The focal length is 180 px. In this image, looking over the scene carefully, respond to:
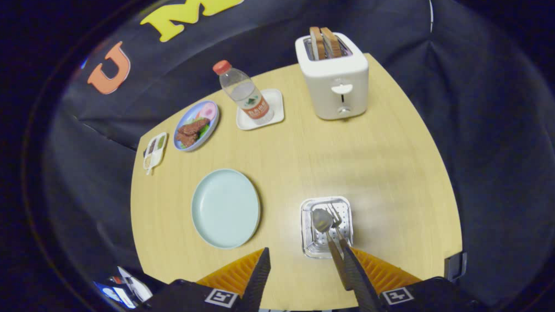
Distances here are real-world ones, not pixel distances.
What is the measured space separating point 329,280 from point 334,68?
0.45m

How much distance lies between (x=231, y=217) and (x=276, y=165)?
17.7cm

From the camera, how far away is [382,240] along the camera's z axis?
24.7 centimetres

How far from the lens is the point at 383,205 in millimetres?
277

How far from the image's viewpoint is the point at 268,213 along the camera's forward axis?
357 millimetres

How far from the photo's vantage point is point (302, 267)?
0.28m

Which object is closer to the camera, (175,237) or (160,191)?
(175,237)

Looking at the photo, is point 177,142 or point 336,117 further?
point 177,142

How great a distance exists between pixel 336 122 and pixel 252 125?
22.1 centimetres

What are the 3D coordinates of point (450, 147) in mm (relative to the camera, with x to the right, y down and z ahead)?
(761, -79, 508)

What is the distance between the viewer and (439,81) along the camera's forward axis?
0.46 metres

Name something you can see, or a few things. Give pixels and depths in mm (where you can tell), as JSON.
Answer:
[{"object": "tray", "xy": [278, 109], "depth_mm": 470}, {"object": "toaster", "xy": [333, 79], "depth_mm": 269}, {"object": "food plate", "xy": [195, 125], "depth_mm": 537}, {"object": "single wire cutlery holder", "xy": [312, 244]}, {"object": "table", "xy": [379, 155], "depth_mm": 323}, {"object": "bottle", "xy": [244, 92], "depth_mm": 344}]

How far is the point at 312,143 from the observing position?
392 millimetres

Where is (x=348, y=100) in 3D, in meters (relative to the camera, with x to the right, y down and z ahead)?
(0.134, -0.131, 0.316)

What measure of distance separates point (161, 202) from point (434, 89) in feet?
4.13

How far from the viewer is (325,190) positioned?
33.4cm

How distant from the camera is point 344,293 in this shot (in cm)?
22.2

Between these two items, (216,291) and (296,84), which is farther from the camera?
(296,84)
